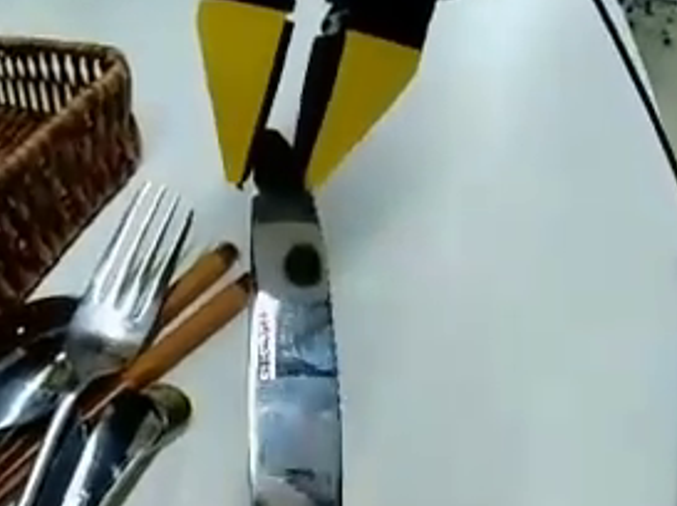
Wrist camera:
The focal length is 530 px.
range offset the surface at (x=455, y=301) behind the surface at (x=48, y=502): 7.6 cm
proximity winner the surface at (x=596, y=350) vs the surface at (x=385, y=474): The surface at (x=385, y=474)
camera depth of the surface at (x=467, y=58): 34.6 cm
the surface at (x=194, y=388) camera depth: 16.3 cm
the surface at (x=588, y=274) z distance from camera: 22.2 cm
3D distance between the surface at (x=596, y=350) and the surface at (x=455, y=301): 6.4 cm
